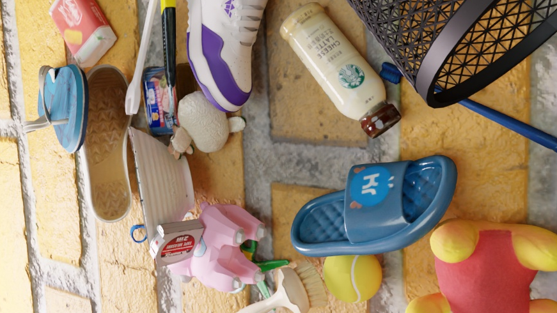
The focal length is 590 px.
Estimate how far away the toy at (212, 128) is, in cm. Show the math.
Edges: (174, 127), (244, 127)
True size across the line of sight ≈ 9.1 cm
Apparent size = 244 - 174 = 70 px
Distance from the camera = focal length * true size / apparent size = 590 * 9.1 / 70 = 76.7 cm
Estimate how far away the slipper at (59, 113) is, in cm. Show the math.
Edges: (69, 64), (69, 153)
True size across the line of sight ≈ 13.1 cm
Apparent size = 153 - 64 = 89 px
Distance from the camera = focal length * true size / apparent size = 590 * 13.1 / 89 = 86.8 cm
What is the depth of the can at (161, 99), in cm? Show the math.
Edges: (162, 66), (162, 135)
True size across the line of sight ≈ 9.5 cm
Apparent size = 135 - 66 = 69 px
Distance from the camera = focal length * true size / apparent size = 590 * 9.5 / 69 = 81.2 cm
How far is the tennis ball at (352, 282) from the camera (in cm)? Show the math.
Edges: (323, 277), (382, 277)
True size across the line of sight ≈ 6.7 cm
Apparent size = 382 - 323 = 59 px
Distance from the camera = focal length * true size / apparent size = 590 * 6.7 / 59 = 67.0 cm
